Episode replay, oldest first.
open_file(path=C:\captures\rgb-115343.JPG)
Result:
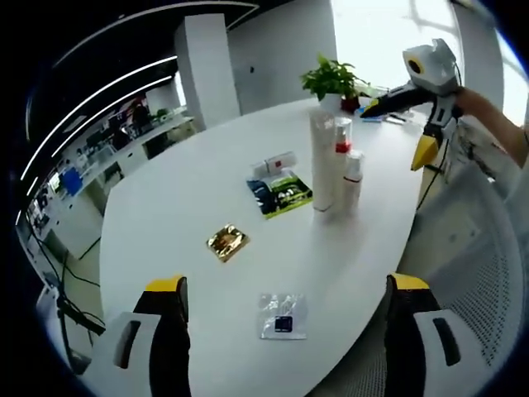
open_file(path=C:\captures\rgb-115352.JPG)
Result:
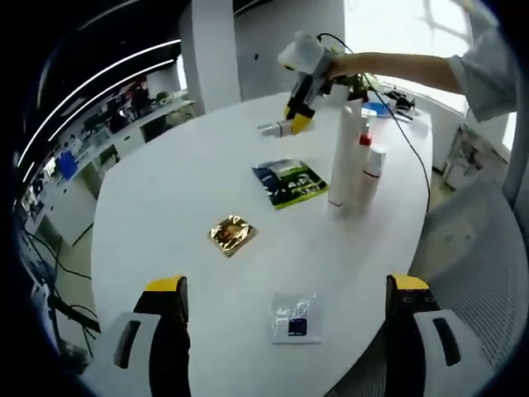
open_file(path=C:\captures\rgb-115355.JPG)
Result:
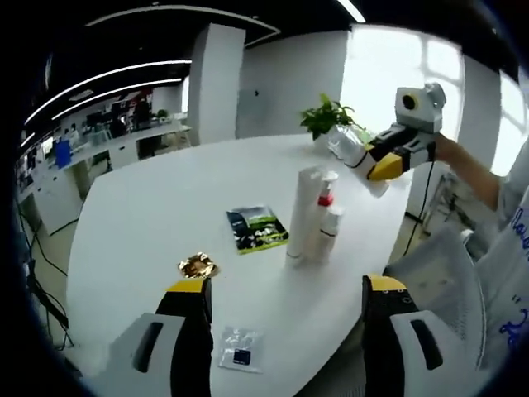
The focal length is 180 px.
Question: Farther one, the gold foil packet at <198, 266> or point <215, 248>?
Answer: It would be point <215, 248>.

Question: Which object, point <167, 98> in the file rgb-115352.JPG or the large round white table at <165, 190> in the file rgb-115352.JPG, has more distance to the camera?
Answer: Point <167, 98> in the file rgb-115352.JPG, I'd say.

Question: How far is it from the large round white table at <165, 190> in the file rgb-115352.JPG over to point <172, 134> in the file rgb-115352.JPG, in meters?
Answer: approx 0.535 m

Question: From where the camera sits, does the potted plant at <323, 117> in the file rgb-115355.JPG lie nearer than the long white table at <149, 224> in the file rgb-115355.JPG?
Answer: No.

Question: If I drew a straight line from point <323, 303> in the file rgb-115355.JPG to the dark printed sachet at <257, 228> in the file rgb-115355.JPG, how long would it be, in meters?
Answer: 0.215 m or so.

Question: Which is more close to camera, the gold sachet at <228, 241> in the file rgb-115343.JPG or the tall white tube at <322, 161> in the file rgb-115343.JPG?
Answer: The tall white tube, it seems.

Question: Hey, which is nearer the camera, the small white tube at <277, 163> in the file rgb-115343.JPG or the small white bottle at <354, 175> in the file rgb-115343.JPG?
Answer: The small white bottle sits closer.

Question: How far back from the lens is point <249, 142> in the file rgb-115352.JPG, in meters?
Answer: That's 0.523 m.

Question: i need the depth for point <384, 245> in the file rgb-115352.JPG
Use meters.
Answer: 0.238 m.

